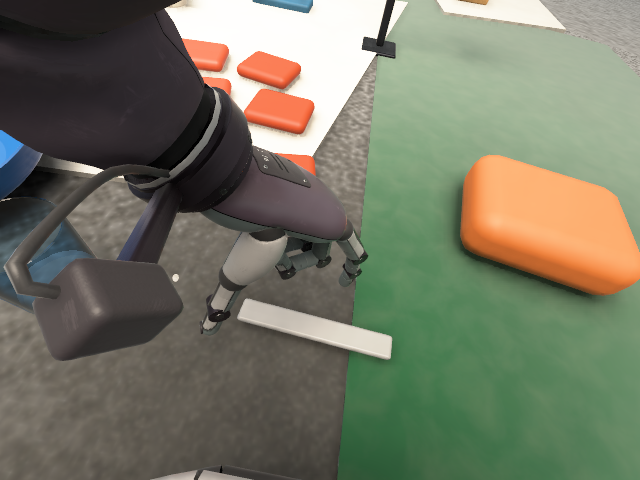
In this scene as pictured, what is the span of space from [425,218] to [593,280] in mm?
223

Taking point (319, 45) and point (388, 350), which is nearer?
point (388, 350)

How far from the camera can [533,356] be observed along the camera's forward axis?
35.5 cm

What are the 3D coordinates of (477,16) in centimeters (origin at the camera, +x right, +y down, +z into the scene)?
(59.3, -84.2, 110.6)

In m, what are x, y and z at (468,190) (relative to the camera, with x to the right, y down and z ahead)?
(0.231, -0.077, 0.456)

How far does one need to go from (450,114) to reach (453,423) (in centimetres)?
62.2

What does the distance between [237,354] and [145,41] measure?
297mm

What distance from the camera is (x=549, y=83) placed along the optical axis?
0.844m

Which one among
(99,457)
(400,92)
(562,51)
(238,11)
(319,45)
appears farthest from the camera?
(562,51)

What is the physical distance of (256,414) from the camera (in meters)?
0.290

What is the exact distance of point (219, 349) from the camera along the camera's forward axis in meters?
0.320

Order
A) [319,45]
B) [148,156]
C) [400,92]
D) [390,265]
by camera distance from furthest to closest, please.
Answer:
[319,45], [400,92], [390,265], [148,156]

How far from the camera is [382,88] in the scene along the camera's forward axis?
702mm

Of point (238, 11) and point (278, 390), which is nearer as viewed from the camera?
point (278, 390)

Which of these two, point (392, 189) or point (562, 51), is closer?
point (392, 189)

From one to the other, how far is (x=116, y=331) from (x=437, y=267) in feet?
1.338

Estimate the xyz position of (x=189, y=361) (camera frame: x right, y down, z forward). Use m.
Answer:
(-0.138, 0.128, 0.310)

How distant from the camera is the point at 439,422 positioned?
301 mm

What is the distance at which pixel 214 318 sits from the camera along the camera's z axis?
0.226 metres

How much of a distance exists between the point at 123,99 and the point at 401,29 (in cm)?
111.8

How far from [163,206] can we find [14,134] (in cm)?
4.7

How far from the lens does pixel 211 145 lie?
12.4 centimetres

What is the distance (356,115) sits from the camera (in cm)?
62.8
